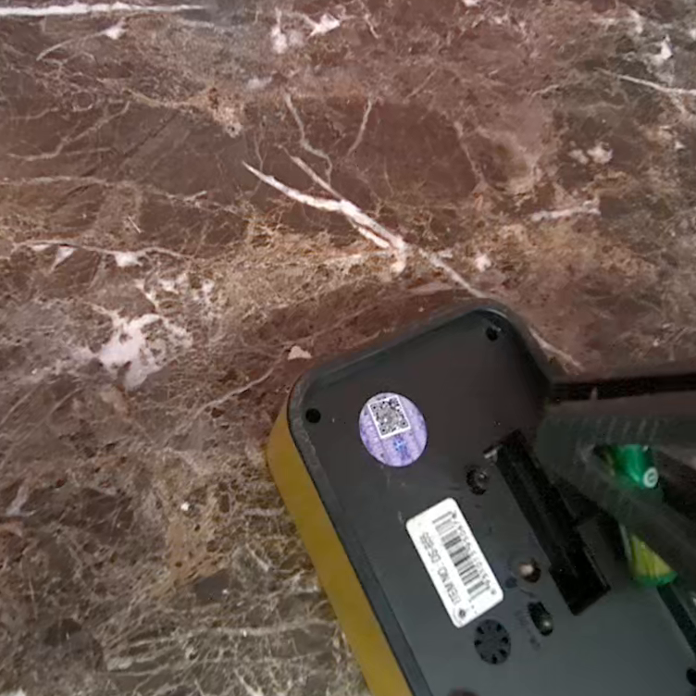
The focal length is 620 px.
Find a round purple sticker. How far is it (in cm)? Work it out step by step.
Pixel: (395, 433)
Opposite edges: (392, 392), (392, 466)
Span in pixels = 466 - 392 = 74 px
Actual span ≈ 2.3 cm
Distance from the camera = focal length * actual span / span in pixels = 620 * 2.3 / 74 = 19.3 cm
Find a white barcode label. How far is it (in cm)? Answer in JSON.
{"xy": [438, 530], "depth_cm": 19.3}
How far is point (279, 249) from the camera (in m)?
0.261
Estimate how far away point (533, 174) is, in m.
0.316
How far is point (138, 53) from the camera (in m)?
0.282
